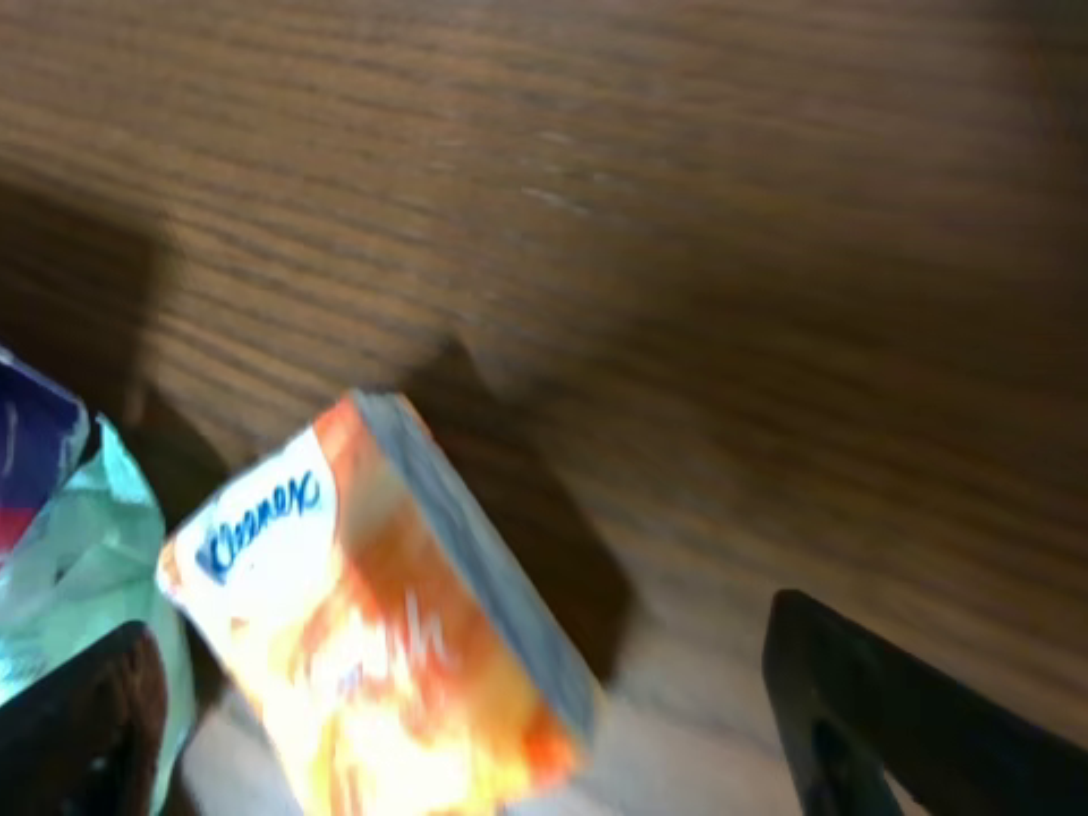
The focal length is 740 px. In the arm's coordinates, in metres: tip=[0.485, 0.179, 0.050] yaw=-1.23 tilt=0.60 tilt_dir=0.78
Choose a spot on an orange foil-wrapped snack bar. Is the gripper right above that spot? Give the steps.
Orange foil-wrapped snack bar: at (341, 574)
Where the gripper would land: (488, 633)
Gap right in the picture ≈ -0.025 m
Gap up in the picture ≈ 0.009 m
Picture right, in the arm's axes = (cos(yaw), sin(yaw)) = (cos(-1.23), sin(-1.23)) = (0.334, -0.942)
Picture up, in the arm's axes = (-sin(yaw), cos(yaw)) = (0.942, 0.334)
Move = gap right * picture right + gap up * picture up = -0.025 * (0.334, -0.942) + 0.009 * (0.942, 0.334) = (0.000, 0.027) m
Target = tip + move = (0.485, 0.179) + (0.000, 0.027) = (0.485, 0.206) m
Length of the move = sqrt(0.000^2 + 0.027^2) = 0.027 m
Lined up (within 0.02 m)? 0.027 >= 0.02, so no
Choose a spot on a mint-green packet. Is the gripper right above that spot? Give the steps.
Mint-green packet: at (73, 585)
Where the gripper would land: (488, 633)
Gap right in the picture ≈ -0.077 m
Gap up in the picture ≈ 0.005 m
Picture right, in the arm's axes = (cos(yaw), sin(yaw)) = (cos(-1.23), sin(-1.23)) = (0.334, -0.942)
Picture up, in the arm's axes = (-sin(yaw), cos(yaw)) = (0.942, 0.334)
Move = gap right * picture right + gap up * picture up = -0.077 * (0.334, -0.942) + 0.005 * (0.942, 0.334) = (-0.021, 0.074) m
Target = tip + move = (0.485, 0.179) + (-0.021, 0.074) = (0.464, 0.253) m
Length of the move = sqrt((-0.021)^2 + 0.074^2) = 0.077 m
Lined up (within 0.02 m)? 0.077 >= 0.02, so no
